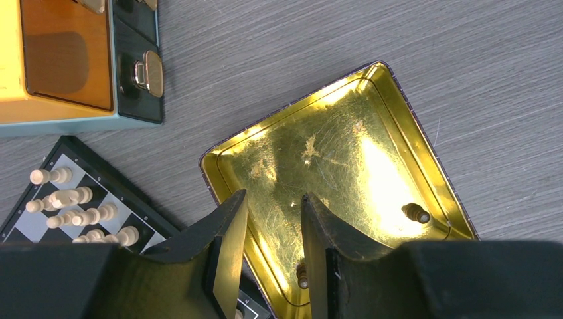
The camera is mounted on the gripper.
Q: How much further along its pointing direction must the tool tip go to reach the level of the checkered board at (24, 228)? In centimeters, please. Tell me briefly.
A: Around 5.6 centimetres to go.
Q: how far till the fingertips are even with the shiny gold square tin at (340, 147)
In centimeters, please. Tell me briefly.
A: Estimated 10.2 centimetres.
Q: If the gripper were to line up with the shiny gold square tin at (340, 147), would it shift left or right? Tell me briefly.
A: Should be right.
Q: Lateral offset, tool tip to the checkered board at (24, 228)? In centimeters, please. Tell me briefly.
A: Roughly 26.2 centimetres to the left.
